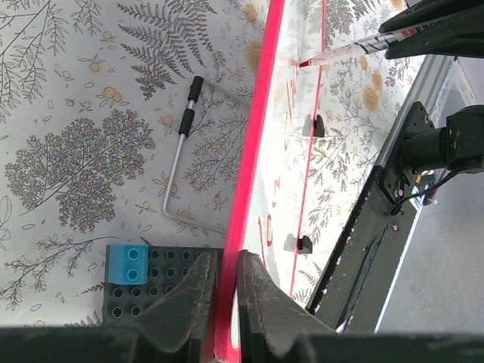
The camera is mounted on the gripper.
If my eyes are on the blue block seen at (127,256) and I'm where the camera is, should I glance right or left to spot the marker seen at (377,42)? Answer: right
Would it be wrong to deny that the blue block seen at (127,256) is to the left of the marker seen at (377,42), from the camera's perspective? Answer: yes
